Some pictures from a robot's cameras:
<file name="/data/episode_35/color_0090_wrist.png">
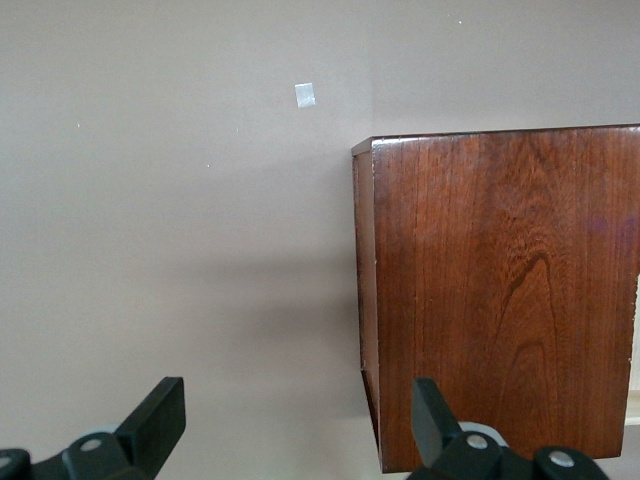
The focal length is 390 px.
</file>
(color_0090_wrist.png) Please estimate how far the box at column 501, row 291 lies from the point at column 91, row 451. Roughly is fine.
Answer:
Estimated: 35 centimeters.
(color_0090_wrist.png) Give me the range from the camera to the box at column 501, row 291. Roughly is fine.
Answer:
The box at column 501, row 291 sits about 37 centimeters away.
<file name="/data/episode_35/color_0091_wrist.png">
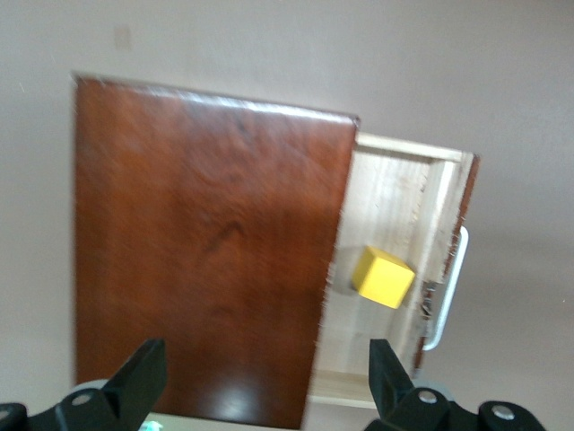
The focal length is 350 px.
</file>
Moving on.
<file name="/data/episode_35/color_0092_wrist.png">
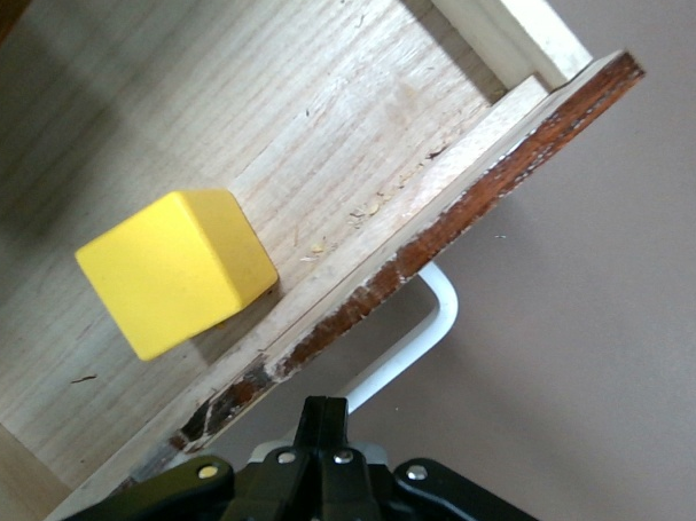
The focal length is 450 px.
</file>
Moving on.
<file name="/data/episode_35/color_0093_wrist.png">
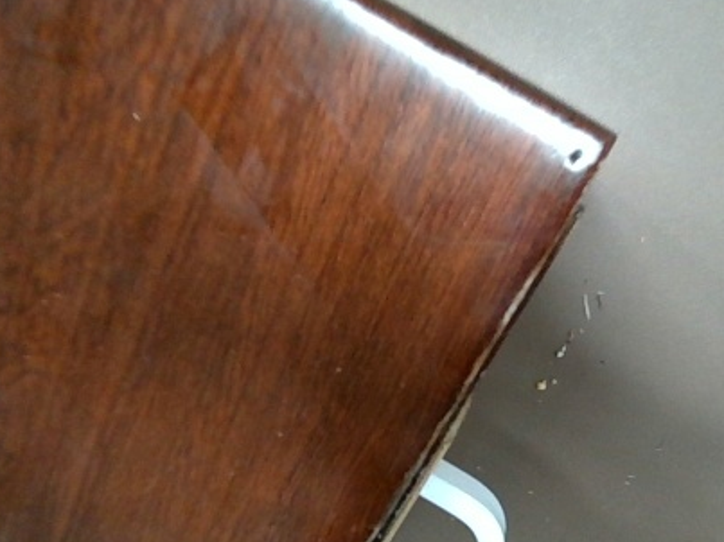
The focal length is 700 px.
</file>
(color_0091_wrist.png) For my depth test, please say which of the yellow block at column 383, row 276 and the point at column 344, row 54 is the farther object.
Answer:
The point at column 344, row 54 is more distant.
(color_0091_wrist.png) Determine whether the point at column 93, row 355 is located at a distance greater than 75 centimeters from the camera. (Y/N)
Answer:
N.
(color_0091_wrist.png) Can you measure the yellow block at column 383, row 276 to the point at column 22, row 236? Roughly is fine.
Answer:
Close to 56 centimeters.
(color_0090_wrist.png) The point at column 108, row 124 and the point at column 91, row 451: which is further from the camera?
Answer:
The point at column 108, row 124, it's more distant.
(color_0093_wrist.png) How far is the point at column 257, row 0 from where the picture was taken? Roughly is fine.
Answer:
The depth is 12 centimeters.
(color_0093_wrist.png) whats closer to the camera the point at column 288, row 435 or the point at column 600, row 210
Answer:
The point at column 288, row 435, I think.
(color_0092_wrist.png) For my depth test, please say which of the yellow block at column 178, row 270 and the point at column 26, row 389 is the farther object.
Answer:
The farther one is the point at column 26, row 389.
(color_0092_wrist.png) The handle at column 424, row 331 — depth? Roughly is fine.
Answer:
Depth: 22 centimeters.
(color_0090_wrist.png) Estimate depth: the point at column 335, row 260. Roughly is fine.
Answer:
About 57 centimeters from the camera.
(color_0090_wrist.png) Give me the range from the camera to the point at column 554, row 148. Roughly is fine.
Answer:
The depth is 34 centimeters.
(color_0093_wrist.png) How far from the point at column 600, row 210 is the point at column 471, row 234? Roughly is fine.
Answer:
About 21 centimeters apart.
